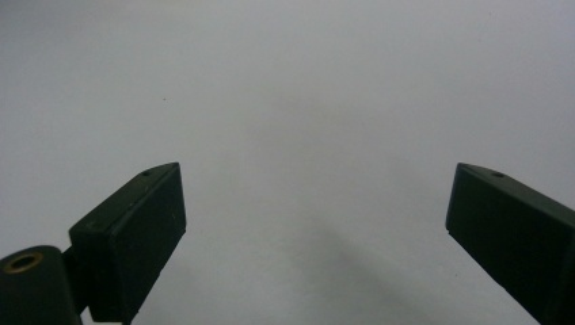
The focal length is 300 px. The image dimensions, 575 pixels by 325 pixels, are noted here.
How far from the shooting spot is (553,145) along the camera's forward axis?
170 mm

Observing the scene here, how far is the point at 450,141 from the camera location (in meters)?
0.173

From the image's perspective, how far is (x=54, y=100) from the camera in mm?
198

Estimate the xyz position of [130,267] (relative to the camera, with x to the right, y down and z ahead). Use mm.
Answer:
(-34, 23, 65)

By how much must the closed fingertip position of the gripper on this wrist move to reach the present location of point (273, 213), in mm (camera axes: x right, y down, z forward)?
(-16, 20, 40)

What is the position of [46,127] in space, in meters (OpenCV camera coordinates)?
(-0.153, -0.022, 0.186)

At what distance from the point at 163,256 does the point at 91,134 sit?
14.2 cm

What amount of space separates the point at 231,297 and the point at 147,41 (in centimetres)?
20.2

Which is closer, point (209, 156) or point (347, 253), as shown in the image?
point (347, 253)

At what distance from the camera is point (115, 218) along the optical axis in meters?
0.062

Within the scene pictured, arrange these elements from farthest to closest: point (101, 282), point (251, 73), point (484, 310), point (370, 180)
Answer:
point (251, 73) → point (370, 180) → point (484, 310) → point (101, 282)

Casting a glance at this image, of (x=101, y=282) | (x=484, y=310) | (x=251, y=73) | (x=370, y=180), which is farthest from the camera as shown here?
(x=251, y=73)

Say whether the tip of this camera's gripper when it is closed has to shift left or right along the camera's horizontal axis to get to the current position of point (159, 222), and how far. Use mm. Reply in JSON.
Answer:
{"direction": "left", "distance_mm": 42}

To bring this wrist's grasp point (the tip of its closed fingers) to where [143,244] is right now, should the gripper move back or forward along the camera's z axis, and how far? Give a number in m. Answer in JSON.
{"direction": "back", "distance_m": 0.043}

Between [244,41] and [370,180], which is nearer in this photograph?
[370,180]

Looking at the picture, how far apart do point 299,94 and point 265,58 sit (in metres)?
0.043

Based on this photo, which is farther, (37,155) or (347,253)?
(37,155)

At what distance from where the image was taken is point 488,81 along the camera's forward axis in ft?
0.646

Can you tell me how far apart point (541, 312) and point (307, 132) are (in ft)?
0.437

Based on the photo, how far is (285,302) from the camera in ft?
0.428

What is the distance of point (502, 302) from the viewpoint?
0.128 m

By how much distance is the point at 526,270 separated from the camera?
0.218 ft

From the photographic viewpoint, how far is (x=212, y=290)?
0.134 m

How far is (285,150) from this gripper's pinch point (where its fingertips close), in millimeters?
62

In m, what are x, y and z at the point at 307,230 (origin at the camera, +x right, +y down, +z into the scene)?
(0.010, 0.034, 0.147)

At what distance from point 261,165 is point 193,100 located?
69 millimetres

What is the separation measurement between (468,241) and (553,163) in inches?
4.99
